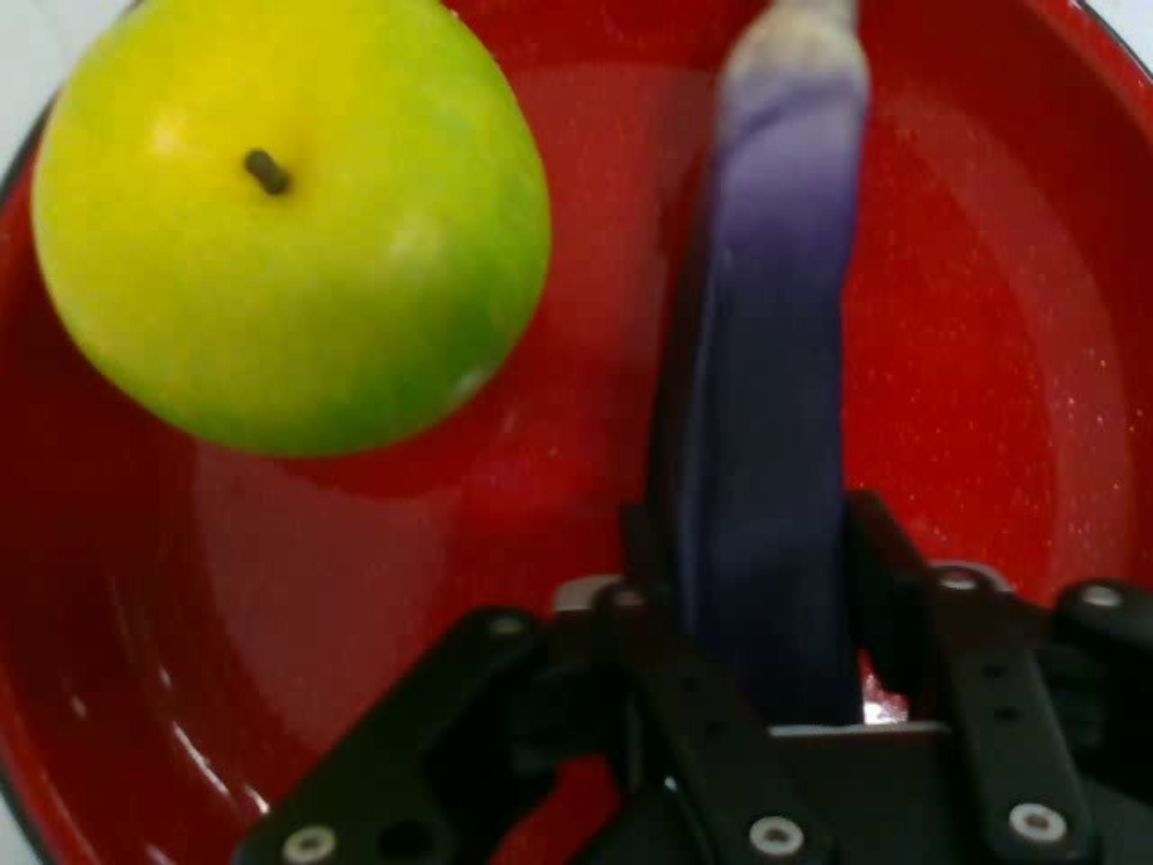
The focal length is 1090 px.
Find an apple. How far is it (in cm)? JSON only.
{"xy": [290, 218], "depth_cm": 16.1}
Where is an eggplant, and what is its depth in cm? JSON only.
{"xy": [771, 449], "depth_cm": 18.1}
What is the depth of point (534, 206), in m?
0.18
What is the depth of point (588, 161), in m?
0.23
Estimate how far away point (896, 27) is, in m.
0.22
